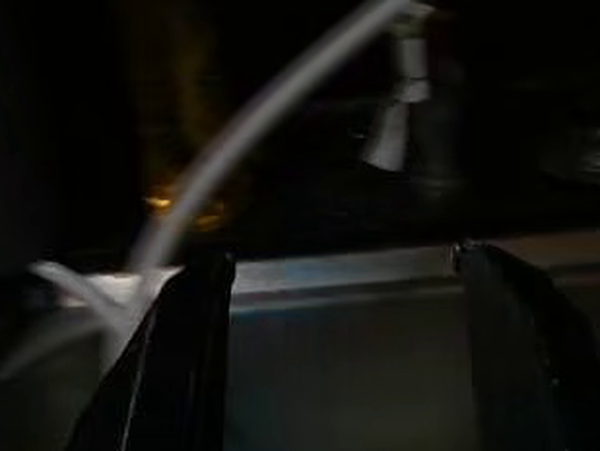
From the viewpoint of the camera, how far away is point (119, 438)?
2.80 inches

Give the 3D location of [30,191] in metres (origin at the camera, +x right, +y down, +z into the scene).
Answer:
(-0.156, -0.020, 0.447)

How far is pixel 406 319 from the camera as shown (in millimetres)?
430

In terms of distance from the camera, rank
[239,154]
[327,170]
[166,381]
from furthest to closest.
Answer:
[327,170]
[239,154]
[166,381]

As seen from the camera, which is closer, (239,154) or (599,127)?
(239,154)

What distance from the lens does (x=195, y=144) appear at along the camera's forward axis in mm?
452

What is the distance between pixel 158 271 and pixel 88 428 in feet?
0.80

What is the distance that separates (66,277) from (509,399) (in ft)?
1.30

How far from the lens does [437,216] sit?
18.00 inches

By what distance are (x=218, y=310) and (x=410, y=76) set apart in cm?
36.2

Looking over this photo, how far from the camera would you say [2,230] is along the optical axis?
0.44 metres

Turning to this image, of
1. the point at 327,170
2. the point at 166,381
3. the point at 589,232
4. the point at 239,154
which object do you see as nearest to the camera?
the point at 166,381

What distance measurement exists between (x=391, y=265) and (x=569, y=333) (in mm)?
355

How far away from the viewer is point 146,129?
1.492ft

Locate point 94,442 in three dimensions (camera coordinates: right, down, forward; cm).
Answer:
(-1.9, 1.9, 7.2)

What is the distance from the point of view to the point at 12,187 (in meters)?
0.44

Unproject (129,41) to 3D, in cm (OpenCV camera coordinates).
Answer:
(-9.7, -10.4, 43.2)

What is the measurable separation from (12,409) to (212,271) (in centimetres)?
34.4

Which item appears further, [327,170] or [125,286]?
[327,170]

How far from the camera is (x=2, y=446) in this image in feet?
1.28

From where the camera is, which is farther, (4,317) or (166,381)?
(4,317)

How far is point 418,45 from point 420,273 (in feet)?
0.41

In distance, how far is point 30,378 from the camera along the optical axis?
41.5cm
